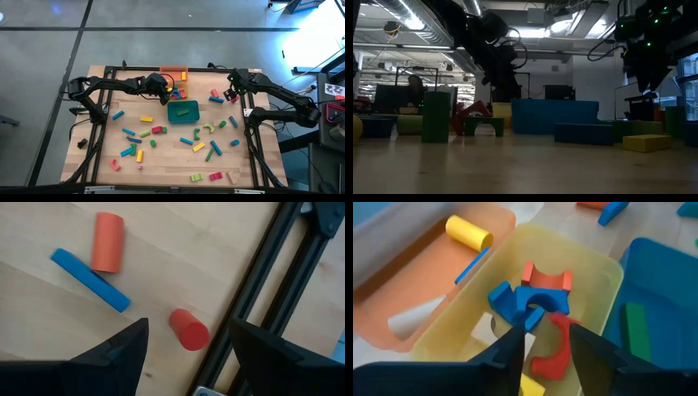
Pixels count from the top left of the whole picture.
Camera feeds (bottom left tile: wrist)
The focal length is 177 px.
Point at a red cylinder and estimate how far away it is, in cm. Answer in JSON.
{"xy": [189, 330], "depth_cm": 16.9}
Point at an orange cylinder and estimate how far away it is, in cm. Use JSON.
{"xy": [106, 242], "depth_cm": 18.3}
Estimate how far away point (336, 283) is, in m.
0.243
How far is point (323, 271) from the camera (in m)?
0.235
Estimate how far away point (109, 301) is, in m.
0.186
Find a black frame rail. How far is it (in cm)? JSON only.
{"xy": [287, 294], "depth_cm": 22.7}
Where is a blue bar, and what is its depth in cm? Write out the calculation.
Pixel: (90, 280)
Endpoints: (54, 251), (127, 307)
Apparent size = √((127 − 54)² + (307 − 251)²) = 92 px
Real size ≈ 9.2 cm
Depth = focal length × real size / apparent size = 177 × 9.2 / 92 = 17.7 cm
